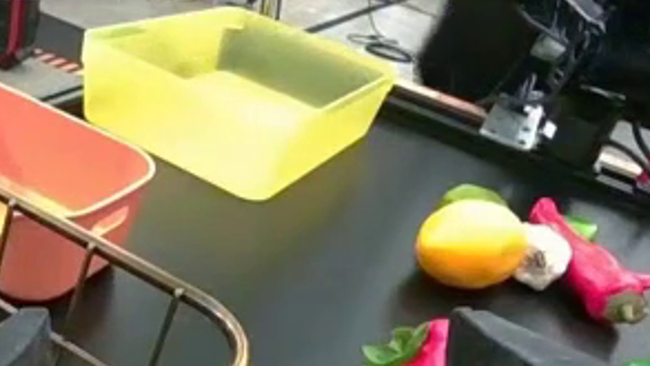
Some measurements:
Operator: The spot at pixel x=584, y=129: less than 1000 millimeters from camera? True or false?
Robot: True
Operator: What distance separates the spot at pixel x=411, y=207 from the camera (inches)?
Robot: 23.0
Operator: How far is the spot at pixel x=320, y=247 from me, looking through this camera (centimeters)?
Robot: 48.2
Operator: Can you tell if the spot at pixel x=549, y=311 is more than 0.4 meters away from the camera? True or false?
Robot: True
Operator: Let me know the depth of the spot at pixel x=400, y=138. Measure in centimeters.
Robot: 71.6
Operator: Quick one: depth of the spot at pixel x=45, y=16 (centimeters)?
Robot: 340.5
